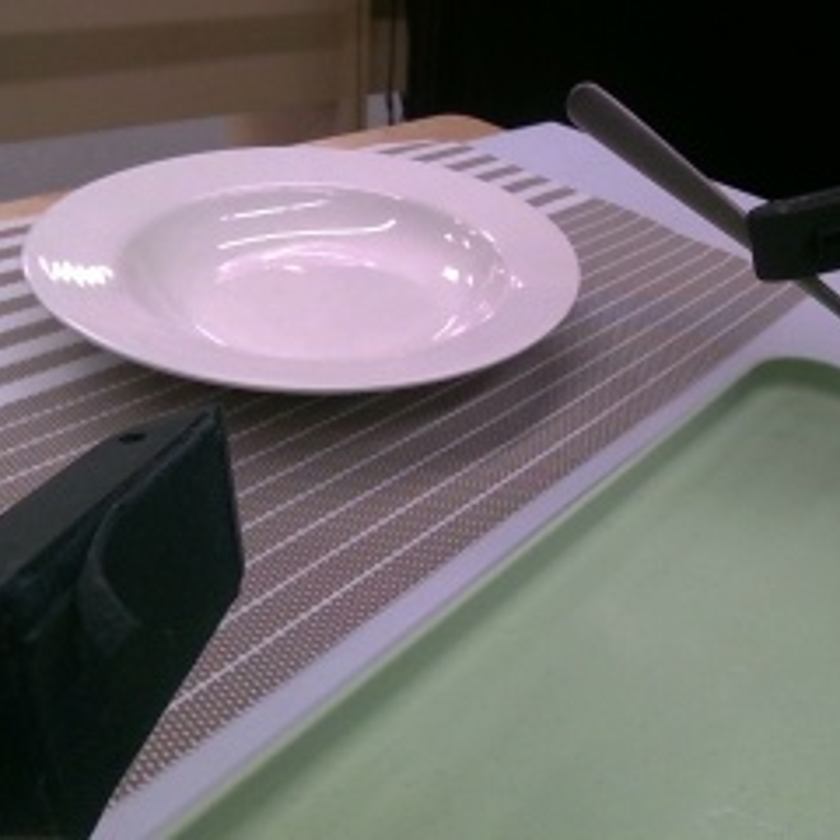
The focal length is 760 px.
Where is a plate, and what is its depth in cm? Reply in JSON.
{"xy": [306, 271], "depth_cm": 34.7}
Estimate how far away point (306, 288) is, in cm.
33.4
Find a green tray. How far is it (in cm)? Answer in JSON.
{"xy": [740, 666], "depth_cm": 21.1}
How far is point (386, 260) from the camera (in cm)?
36.6
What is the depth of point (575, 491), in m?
0.264
